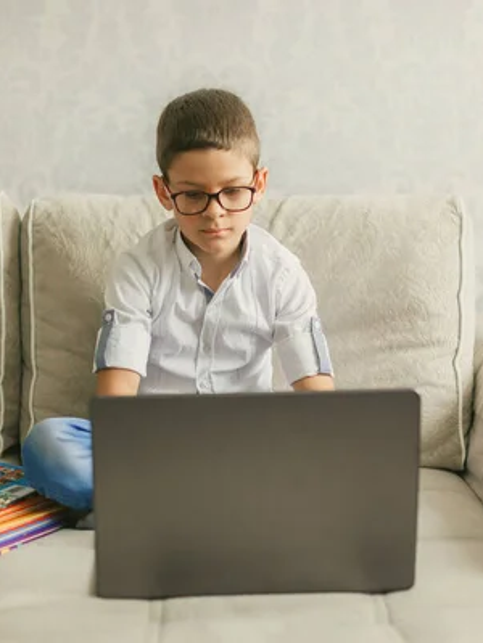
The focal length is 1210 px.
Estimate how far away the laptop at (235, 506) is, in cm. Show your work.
Opposite edges: (93, 498), (419, 490)
Actual span ≈ 38.5 cm
Span in pixels = √((419 - 93)² + (498 - 490)²) = 326 px
Depth = focal length × actual span / span in pixels = 1210 × 38.5 / 326 = 142.9 cm
